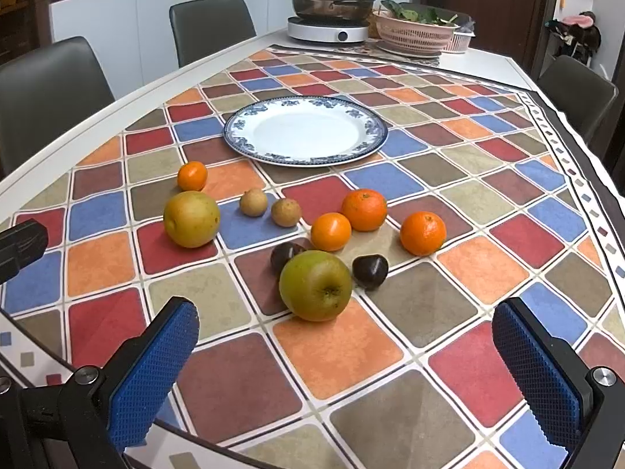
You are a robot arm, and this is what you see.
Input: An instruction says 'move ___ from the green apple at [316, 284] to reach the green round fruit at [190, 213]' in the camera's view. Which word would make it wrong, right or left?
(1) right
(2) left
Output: (1) right
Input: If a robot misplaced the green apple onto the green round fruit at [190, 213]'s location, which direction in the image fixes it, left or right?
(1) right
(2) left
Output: (1) right
